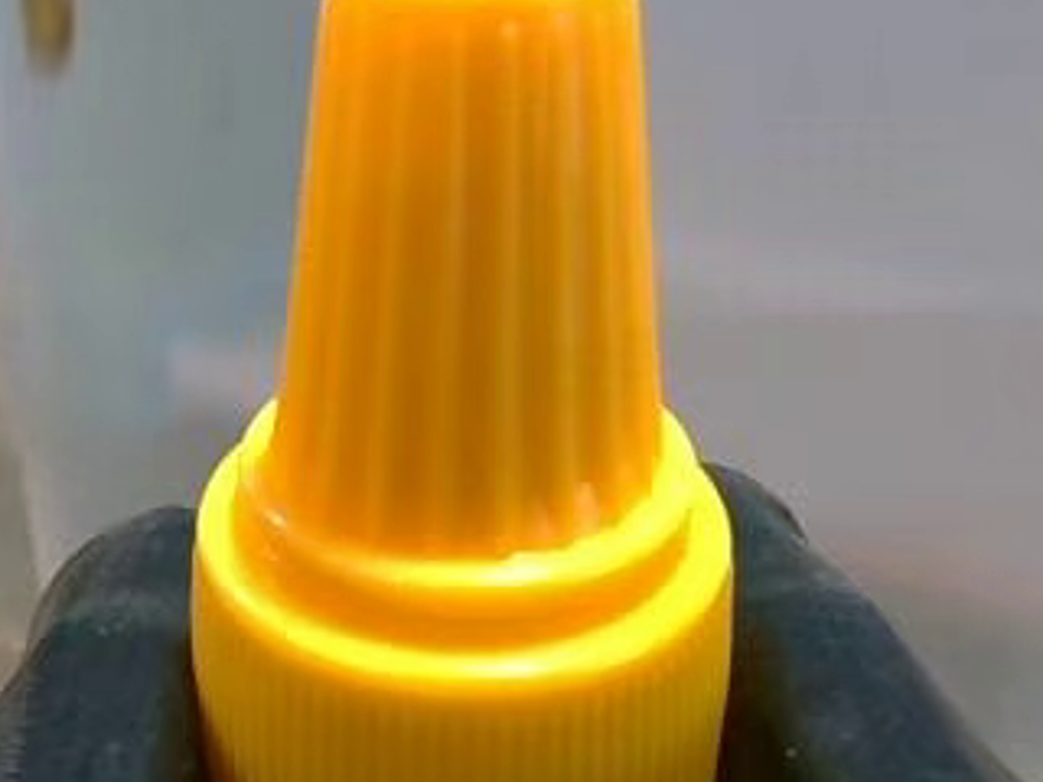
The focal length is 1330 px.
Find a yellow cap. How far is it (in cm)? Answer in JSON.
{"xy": [464, 532], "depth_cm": 5.9}
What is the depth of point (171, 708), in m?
0.068
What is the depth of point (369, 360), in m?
0.059
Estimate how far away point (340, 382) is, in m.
0.061
